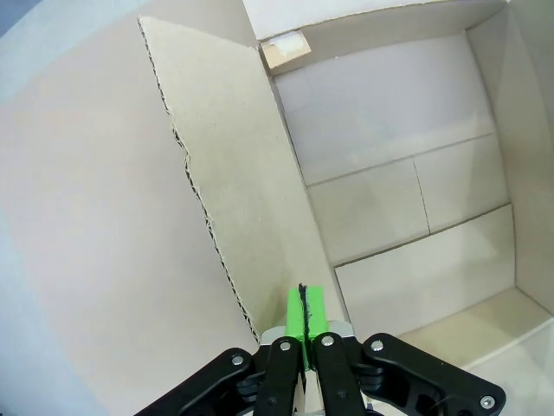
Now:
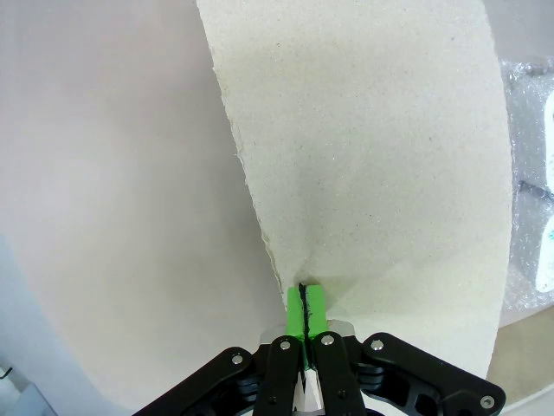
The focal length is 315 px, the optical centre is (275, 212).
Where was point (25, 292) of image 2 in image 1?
[40, 317]
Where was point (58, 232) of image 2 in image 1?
[70, 267]
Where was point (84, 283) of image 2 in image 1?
[89, 305]
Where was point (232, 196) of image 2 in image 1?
[188, 235]
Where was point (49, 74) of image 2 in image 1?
[62, 153]
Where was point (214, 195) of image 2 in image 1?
[176, 235]
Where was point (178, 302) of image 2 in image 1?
[158, 315]
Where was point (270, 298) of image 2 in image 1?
[220, 307]
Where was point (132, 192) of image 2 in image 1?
[123, 236]
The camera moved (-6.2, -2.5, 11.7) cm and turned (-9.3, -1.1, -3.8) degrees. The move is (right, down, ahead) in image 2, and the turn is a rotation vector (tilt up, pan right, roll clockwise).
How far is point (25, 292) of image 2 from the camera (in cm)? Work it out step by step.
Same point in image 1: (40, 317)
Lens distortion: too large to triangulate
Depth by eye ≈ 32.7 cm
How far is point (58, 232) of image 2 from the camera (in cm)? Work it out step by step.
Same point in image 1: (70, 267)
Lens distortion: too large to triangulate
Depth by eye ≈ 27.8 cm
